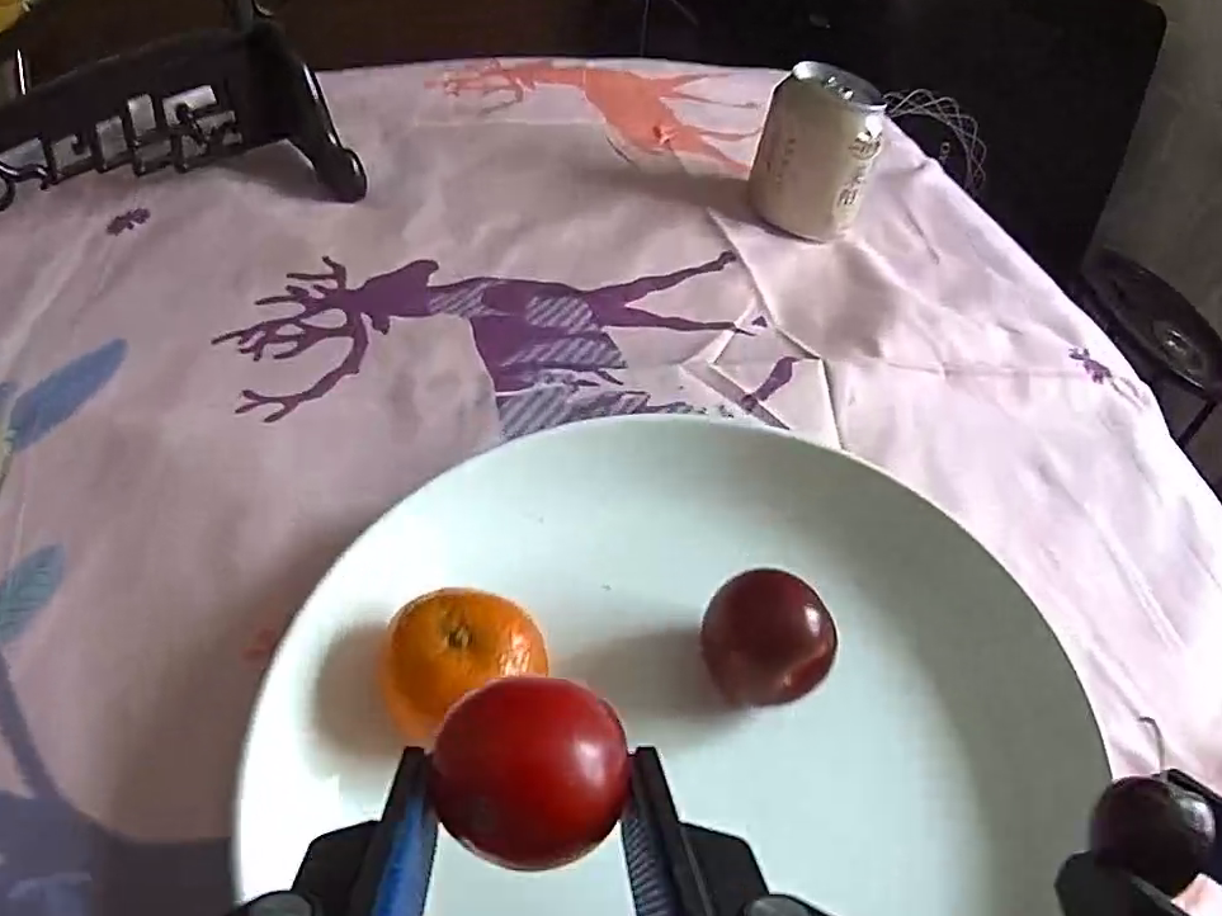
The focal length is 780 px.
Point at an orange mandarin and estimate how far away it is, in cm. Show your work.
Position in the image: (463, 655)
Endpoints: (381, 697), (525, 609)
Apparent size = √((525 − 381)² + (697 − 609)²) = 169 px
Physical size ≈ 4.4 cm
Distance from the camera = focal length × physical size / apparent size = 780 × 4.4 / 169 = 20.3 cm
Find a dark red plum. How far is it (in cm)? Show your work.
Position in the image: (769, 634)
Endpoints: (758, 568), (777, 705)
Apparent size = √((777 − 758)² + (705 − 568)²) = 138 px
Physical size ≈ 3.9 cm
Distance from the camera = focal length × physical size / apparent size = 780 × 3.9 / 138 = 22.0 cm
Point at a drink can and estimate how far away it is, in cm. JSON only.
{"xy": [816, 151], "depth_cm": 34.3}
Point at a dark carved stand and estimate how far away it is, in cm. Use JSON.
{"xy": [17, 171], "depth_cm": 30.7}
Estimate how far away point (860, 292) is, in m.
0.35
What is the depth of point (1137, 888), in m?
0.10
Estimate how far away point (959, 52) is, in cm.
140.6
